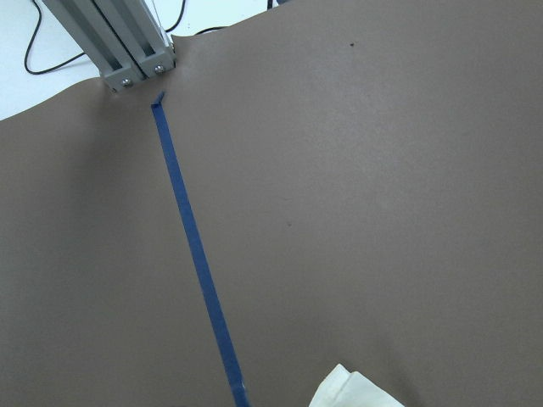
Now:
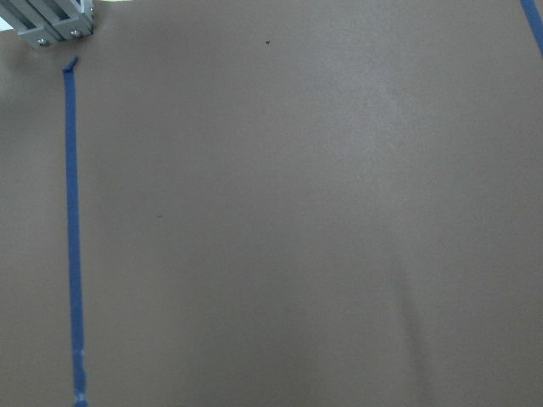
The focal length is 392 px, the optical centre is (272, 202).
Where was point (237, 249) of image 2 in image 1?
[383, 239]
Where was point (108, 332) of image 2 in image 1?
[264, 355]
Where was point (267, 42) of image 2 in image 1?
[351, 43]
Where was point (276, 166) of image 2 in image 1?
[398, 150]
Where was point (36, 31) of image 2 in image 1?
[122, 72]
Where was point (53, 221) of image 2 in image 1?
[173, 251]
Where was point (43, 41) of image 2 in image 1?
[128, 81]
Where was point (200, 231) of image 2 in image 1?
[337, 228]
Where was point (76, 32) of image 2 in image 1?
[160, 68]
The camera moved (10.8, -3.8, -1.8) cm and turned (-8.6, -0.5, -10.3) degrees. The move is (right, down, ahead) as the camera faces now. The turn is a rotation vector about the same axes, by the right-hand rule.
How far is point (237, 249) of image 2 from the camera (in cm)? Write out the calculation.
Match in image 1: (383, 239)
Lens distortion: small
With the camera's turn undone = (383, 239) rotated by (8.6, 0.5, 10.3) degrees = (383, 200)
Disparity in x = 383 - 237 = 146 px
Pixels from centre = 383 - 272 = 111 px
Depth = (focal length * move right - pixels from centre * move ahead) / disparity = (392 * 10.8 - 111 * (-1.8)) / 146 = (4233.6 - (-199.8)) / 146 = 4433.4 / 146 = 30.4 cm
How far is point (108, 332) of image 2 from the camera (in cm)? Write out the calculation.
Match in image 1: (264, 355)
Lens distortion: small
With the camera's turn undone = (264, 355) rotated by (8.6, 0.5, 10.3) degrees = (247, 287)
Disparity in x = 247 - 108 = 139 px
Pixels from centre = 247 - 272 = -25 px
Depth = (focal length * move right - pixels from centre * move ahead) / disparity = (392 * 10.8 - (-25) * (-1.8)) / 139 = (4233.6 - 45) / 139 = 4188.6 / 139 = 30.1 cm
